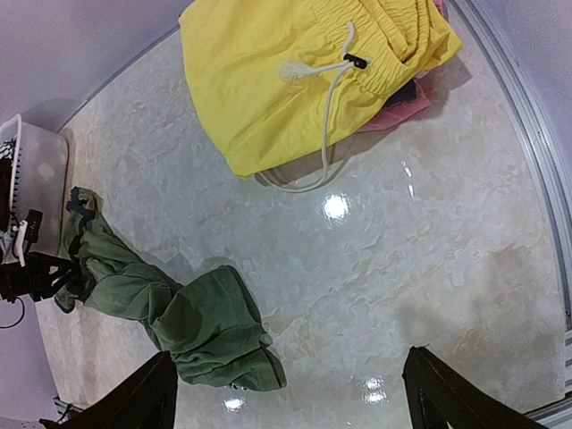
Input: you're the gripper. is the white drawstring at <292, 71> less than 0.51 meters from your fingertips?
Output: Yes
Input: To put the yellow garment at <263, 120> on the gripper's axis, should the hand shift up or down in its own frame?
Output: Up
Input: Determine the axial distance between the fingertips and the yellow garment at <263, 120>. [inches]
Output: 9.5 inches
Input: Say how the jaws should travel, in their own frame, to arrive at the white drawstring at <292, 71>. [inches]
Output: Right: 0.2 inches, then up: 3.8 inches, then forward: 8.9 inches
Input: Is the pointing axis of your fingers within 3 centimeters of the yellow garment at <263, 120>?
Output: No
